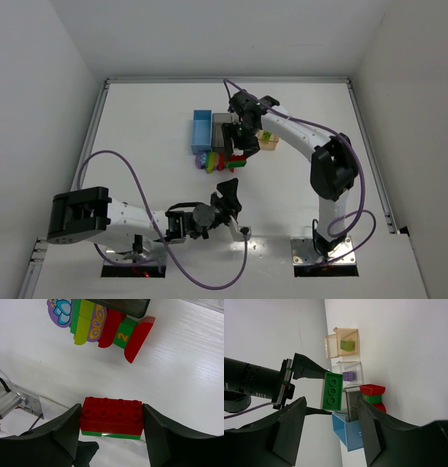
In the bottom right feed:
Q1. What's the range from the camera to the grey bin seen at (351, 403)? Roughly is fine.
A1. 35 centimetres.

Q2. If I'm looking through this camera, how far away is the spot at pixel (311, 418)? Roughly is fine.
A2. 75 centimetres.

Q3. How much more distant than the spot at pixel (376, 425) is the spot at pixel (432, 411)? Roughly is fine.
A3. 11 centimetres.

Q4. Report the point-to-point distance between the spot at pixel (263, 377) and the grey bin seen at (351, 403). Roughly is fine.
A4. 21 centimetres.

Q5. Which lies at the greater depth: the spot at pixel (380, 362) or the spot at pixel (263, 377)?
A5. The spot at pixel (380, 362).

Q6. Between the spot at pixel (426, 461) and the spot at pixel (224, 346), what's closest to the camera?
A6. The spot at pixel (426, 461).

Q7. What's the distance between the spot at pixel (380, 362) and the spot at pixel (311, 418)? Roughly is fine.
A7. 57 centimetres.

